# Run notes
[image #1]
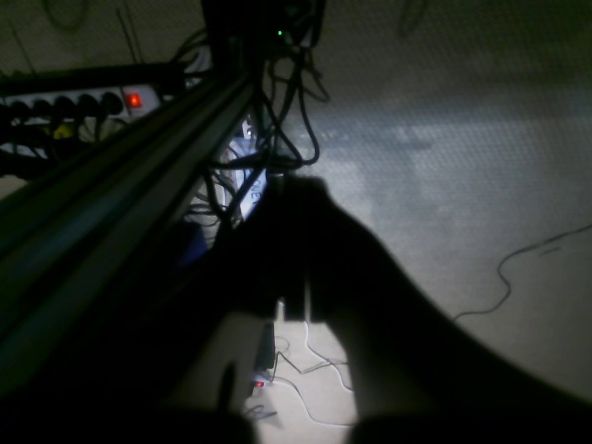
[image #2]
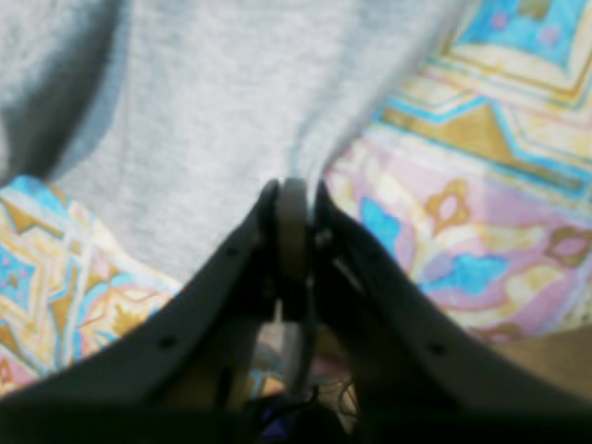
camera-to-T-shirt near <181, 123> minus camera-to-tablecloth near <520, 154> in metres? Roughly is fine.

0.03

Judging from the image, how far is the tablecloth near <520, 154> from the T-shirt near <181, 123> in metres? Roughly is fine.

0.11

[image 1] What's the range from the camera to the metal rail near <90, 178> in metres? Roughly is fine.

0.19

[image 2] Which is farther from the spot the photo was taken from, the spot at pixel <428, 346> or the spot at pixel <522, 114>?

spot at pixel <522, 114>

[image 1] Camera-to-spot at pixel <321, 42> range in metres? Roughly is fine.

0.58

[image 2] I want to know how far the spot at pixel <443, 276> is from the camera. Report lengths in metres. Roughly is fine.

0.11

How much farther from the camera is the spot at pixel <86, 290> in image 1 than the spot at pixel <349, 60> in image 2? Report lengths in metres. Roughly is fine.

0.06

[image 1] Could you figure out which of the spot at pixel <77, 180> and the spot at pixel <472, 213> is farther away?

spot at pixel <472, 213>

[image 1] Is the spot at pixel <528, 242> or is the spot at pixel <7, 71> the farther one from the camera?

spot at pixel <528, 242>

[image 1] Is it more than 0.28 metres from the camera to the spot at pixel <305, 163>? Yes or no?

yes

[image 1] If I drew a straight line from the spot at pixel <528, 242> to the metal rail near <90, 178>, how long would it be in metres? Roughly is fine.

0.86

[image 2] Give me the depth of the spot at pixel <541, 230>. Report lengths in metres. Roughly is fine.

0.10

